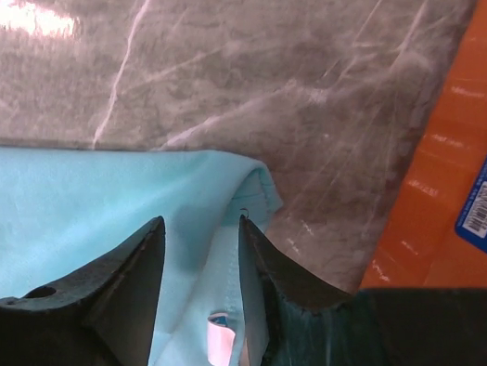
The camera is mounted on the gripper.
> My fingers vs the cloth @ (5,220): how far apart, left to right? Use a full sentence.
To line the gripper up with the cloth @ (5,220), it needs to move 9.3cm to the left.
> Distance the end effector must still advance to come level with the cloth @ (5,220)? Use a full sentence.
The fingertips would come level with the cloth @ (5,220) after a forward move of 1.4cm.
